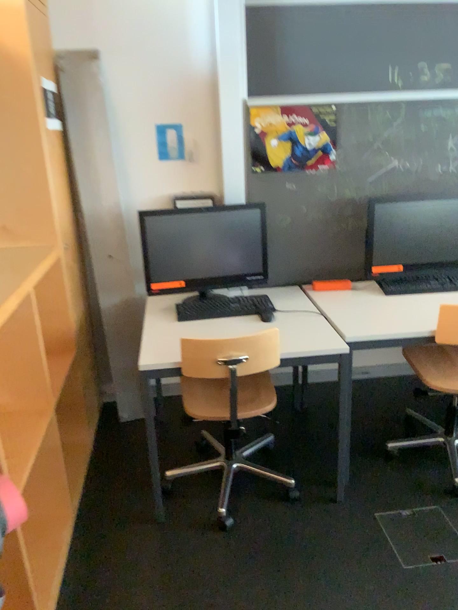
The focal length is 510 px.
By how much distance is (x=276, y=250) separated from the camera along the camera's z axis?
8.65 feet

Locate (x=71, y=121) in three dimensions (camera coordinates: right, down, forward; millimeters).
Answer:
(-767, -868, 2484)

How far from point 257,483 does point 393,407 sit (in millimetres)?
1022

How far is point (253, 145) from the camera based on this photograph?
249 cm

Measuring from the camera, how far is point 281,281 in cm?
267

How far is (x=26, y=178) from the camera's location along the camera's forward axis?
2160 mm

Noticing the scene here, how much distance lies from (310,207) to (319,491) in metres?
1.36

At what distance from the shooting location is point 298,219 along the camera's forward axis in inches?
103

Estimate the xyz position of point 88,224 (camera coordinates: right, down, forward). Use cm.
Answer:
(-72, -38, 260)

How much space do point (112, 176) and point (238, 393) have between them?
1.30 metres

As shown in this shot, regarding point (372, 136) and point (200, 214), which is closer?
point (200, 214)

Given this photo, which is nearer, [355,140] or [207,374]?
[207,374]

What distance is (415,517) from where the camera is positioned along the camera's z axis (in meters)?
2.08

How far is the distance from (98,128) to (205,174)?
23.4 inches

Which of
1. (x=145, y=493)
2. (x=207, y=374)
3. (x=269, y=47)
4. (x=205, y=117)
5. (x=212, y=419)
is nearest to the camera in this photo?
(x=207, y=374)

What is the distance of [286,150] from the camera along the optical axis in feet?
8.15

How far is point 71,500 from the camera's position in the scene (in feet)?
7.07

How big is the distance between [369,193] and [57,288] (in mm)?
1618

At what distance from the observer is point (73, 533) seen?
205cm

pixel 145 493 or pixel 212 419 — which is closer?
pixel 212 419

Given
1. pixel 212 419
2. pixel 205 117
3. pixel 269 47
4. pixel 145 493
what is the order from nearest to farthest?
1. pixel 212 419
2. pixel 145 493
3. pixel 269 47
4. pixel 205 117

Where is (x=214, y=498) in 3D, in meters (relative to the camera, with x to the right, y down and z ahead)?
(-0.06, 0.89, 2.24)

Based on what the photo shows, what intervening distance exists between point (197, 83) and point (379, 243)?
4.01 feet
